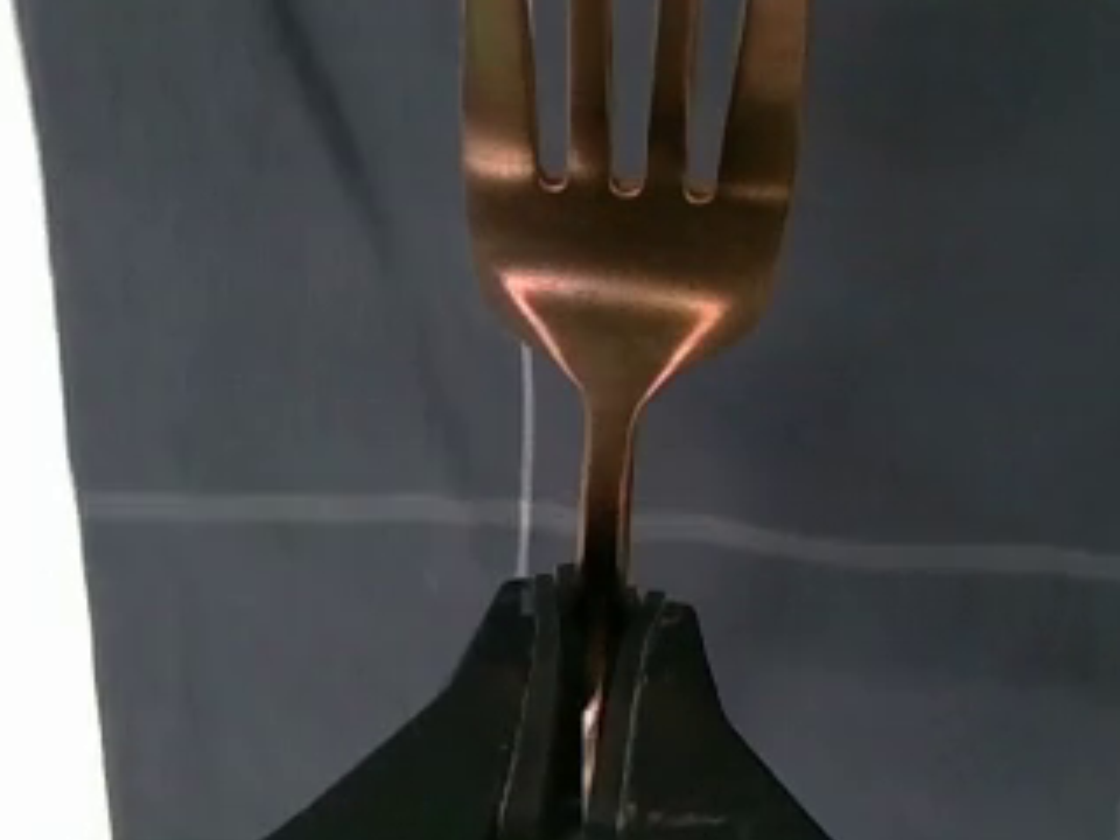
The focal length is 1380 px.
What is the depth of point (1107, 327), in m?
0.18
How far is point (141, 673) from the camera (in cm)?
22.5
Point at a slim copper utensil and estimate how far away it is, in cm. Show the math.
Position in the image: (628, 281)
Opposite edges: (467, 199), (789, 199)
Size in the image = 789 - 467 = 322 px
Physical size: about 2.9 cm
Distance = focal length * physical size / size in the image = 1380 * 2.9 / 322 = 12.4 cm
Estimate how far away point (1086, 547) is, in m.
0.20
